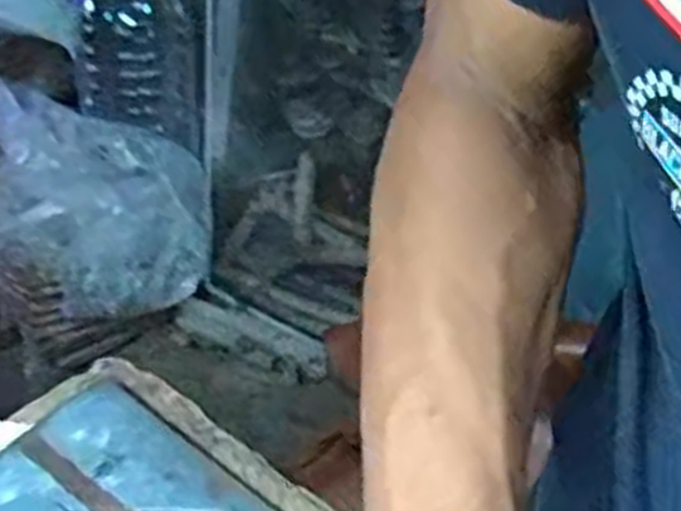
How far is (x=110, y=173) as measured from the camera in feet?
5.556

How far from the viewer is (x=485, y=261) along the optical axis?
0.342m

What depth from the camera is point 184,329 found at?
5.901 feet

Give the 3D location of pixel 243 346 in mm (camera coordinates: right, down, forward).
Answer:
(-164, 164, 1801)

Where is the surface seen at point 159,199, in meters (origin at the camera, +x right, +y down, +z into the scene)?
(-0.286, -0.088, 1.691)

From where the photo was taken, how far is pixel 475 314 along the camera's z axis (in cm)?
33.4

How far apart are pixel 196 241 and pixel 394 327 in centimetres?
143.5

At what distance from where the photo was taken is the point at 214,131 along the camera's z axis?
5.992ft

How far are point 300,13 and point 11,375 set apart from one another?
0.816m

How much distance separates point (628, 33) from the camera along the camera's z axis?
0.802 ft

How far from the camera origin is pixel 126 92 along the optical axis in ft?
5.639

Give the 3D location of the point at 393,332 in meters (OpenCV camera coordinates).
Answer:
(0.019, 0.027, 0.344)

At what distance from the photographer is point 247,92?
1.820m

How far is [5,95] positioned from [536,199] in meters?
1.696

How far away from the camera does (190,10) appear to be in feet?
5.604

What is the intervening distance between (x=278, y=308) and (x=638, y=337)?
1.508 m

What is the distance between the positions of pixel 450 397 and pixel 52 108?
1.512 m

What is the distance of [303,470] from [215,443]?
1.164 metres
